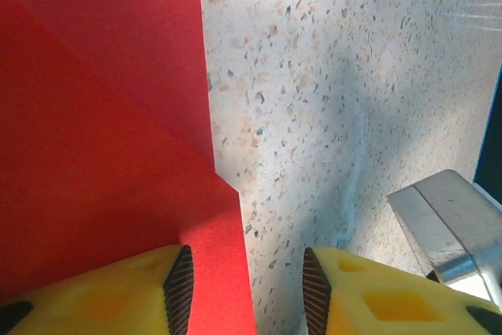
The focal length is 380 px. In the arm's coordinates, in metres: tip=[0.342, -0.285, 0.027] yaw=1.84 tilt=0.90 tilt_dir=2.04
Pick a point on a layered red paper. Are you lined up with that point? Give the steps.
Layered red paper: pixel (63, 177)
Going straight down, the gripper lands at: (211, 245)
Gap right in the image ≈ -0.034 m
Gap up in the image ≈ 0.031 m
Image right, in the arm's axes = (cos(yaw), sin(yaw)) = (cos(1.84), sin(1.84)) = (-0.266, 0.964)
Image up, in the arm's axes = (-sin(yaw), cos(yaw)) = (-0.964, -0.266)
Move = gap right * image right + gap up * image up = -0.034 * (-0.266, 0.964) + 0.031 * (-0.964, -0.266) = (-0.021, -0.041) m
Target = tip + move = (0.342, -0.285) + (-0.021, -0.041) = (0.321, -0.326) m
Distance to move = sqrt((-0.021)^2 + (-0.041)^2) = 0.046 m
Lined up (within 0.02 m)? 0.046 >= 0.02, so no
